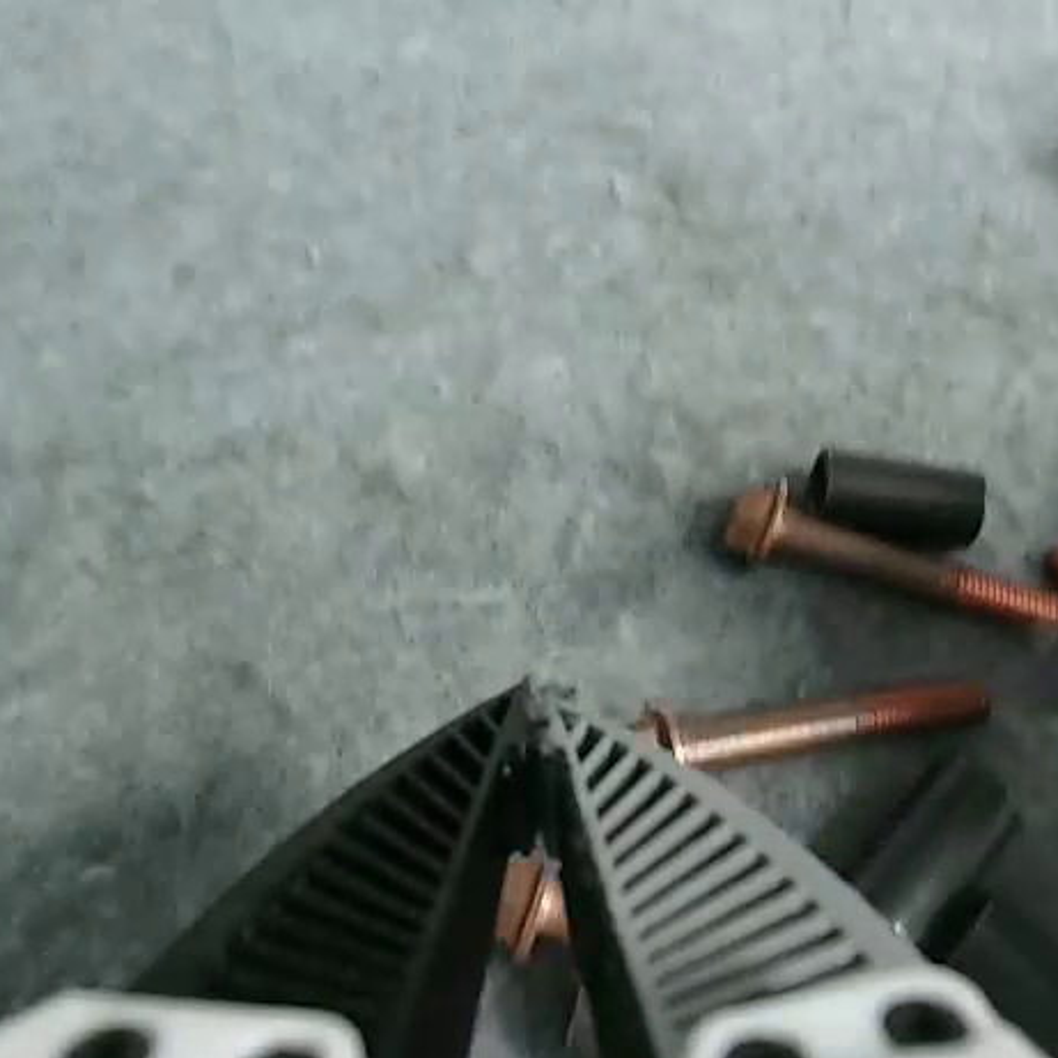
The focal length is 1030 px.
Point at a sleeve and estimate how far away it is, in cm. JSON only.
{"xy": [898, 496], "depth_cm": 20.9}
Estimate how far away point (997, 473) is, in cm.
23.3
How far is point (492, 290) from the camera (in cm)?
25.2
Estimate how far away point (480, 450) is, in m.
0.223
